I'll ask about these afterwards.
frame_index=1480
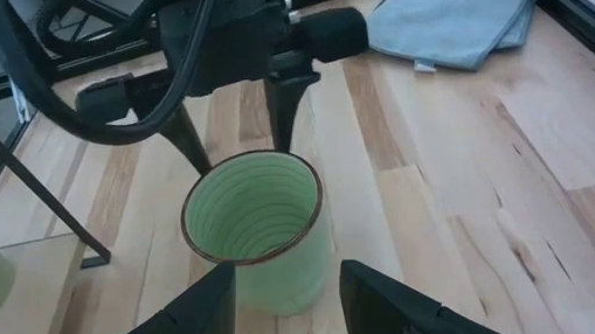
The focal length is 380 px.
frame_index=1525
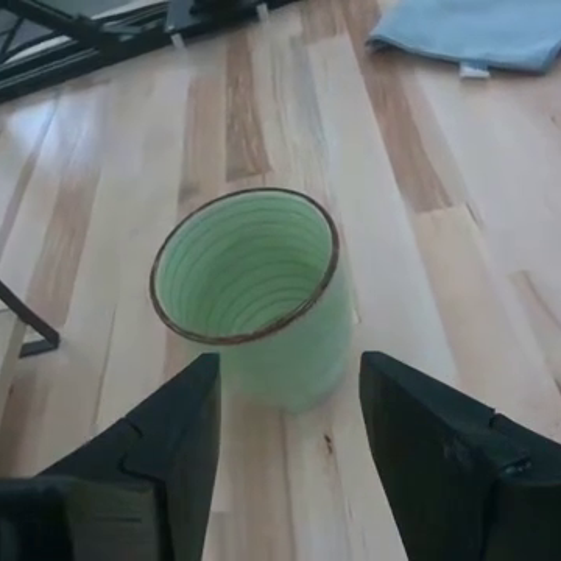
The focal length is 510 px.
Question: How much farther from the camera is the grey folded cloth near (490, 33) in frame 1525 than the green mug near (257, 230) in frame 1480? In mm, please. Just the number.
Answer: 118

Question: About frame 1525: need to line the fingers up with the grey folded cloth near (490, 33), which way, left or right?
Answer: right

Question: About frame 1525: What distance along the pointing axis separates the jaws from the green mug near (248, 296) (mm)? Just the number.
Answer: 177

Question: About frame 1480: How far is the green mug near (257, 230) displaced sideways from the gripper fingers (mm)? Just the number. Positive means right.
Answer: -6

